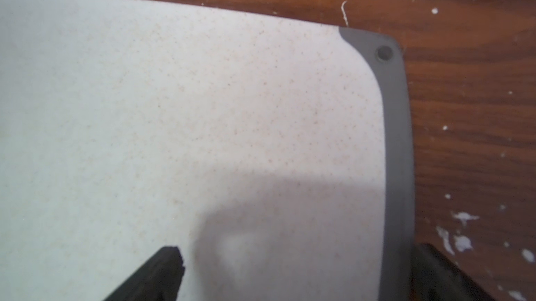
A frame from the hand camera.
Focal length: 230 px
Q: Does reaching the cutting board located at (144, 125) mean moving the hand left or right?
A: left
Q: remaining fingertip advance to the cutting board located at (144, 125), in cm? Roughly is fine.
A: 5 cm
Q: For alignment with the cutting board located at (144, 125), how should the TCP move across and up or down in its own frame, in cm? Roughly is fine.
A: left by 8 cm, then up by 3 cm
